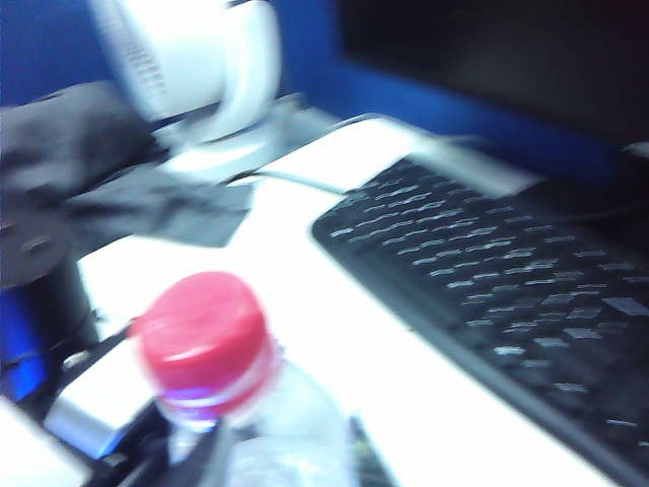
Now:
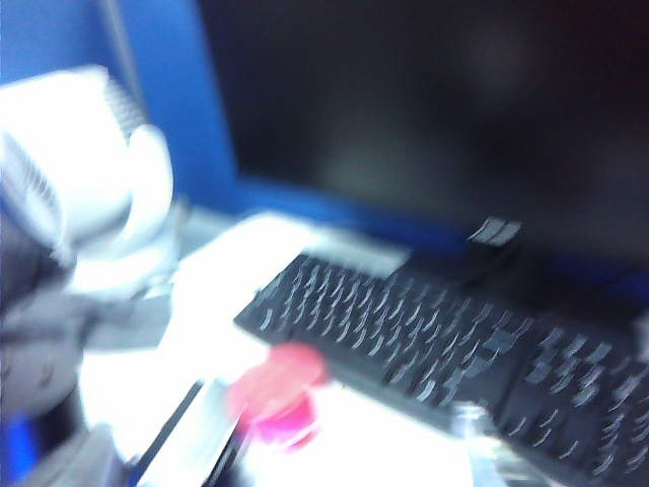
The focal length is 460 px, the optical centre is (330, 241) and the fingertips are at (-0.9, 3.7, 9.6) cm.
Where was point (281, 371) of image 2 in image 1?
[215, 294]
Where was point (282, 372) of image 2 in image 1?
[215, 295]
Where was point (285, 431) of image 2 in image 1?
[192, 387]
